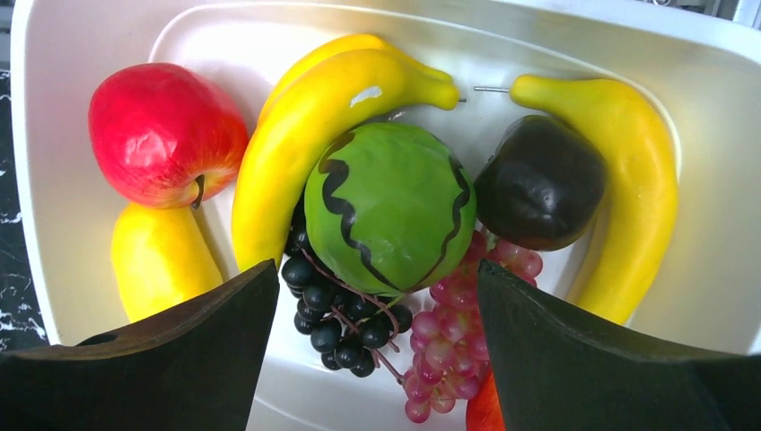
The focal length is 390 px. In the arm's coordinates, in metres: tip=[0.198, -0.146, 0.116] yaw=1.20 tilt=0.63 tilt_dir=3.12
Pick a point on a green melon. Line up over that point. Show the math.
Green melon: pixel (388, 206)
Spot straight below the gripper: (384, 255)
Offset right in the picture ≈ 0.000 m
Offset up in the picture ≈ 0.019 m
Picture right, in the arm's axes = (cos(yaw), sin(yaw)) = (cos(1.20), sin(1.20)) = (0.362, 0.932)
Picture up, in the arm's axes = (-sin(yaw), cos(yaw)) = (-0.932, 0.362)
Move = offset right · picture right + offset up · picture up = 0.000 · (0.362, 0.932) + 0.019 · (-0.932, 0.362) = (-0.018, 0.007) m
Goal = tip + move = (0.198, -0.146) + (-0.018, 0.007) = (0.180, -0.139) m
Length of the move = √((-0.018)² + 0.007²) = 0.019 m
Already lined up (within 0.02 m)? 0.019 < 0.02, so yes
